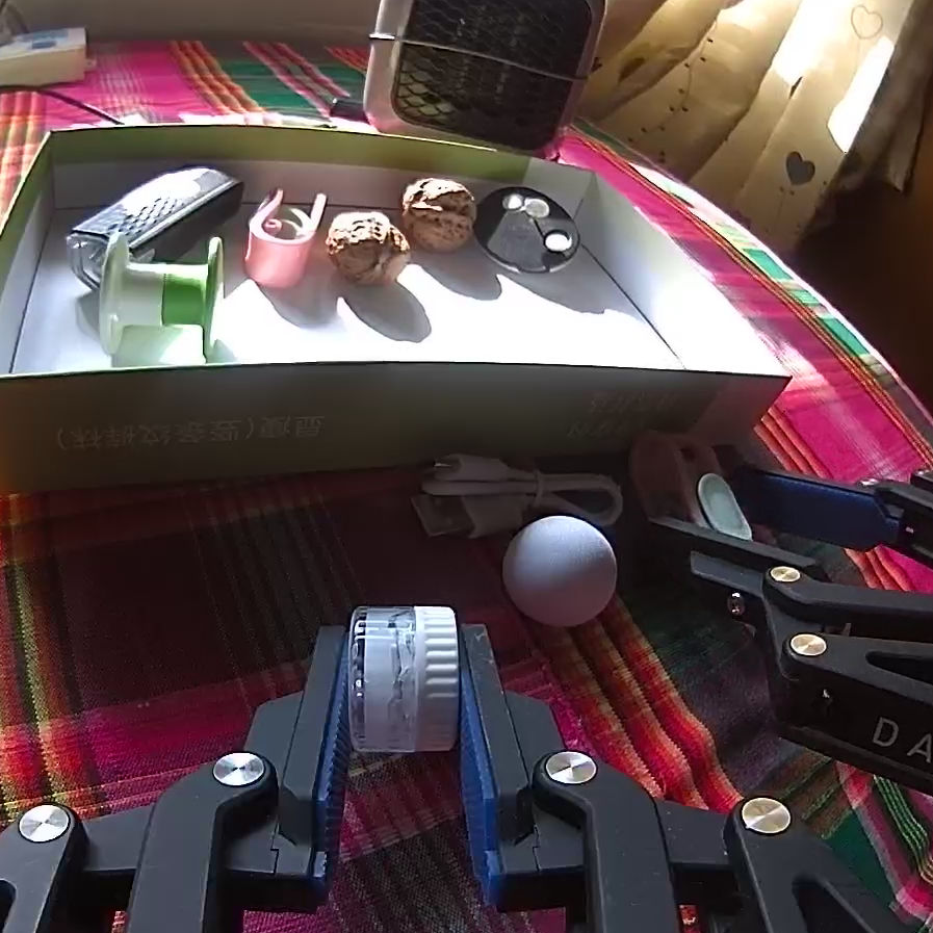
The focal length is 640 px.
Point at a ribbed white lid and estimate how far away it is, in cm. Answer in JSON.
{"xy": [438, 678], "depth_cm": 10.1}
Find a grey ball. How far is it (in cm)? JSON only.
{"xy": [558, 571], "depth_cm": 13.3}
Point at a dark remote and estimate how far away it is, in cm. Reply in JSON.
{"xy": [153, 213], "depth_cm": 17.6}
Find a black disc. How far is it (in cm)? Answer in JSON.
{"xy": [527, 234], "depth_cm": 24.3}
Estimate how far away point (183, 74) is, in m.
0.352
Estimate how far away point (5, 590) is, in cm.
11.7
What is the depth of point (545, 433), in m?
0.167
